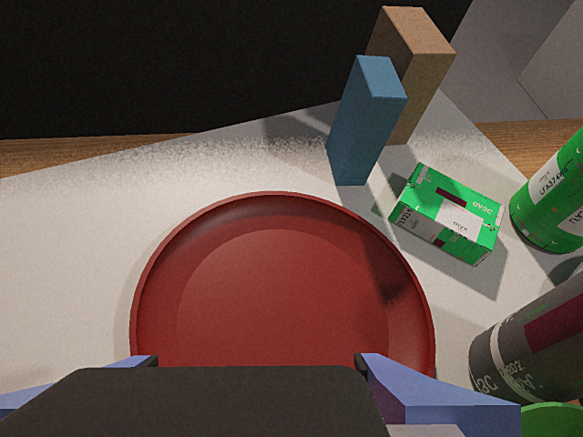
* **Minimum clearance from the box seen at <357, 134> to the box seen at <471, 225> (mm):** 29 millimeters
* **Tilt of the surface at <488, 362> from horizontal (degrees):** 90 degrees
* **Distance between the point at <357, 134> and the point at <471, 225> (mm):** 111 millimeters
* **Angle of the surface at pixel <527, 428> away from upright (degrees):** 18 degrees
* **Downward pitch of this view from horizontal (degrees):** 54 degrees
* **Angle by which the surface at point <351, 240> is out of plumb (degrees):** 68 degrees
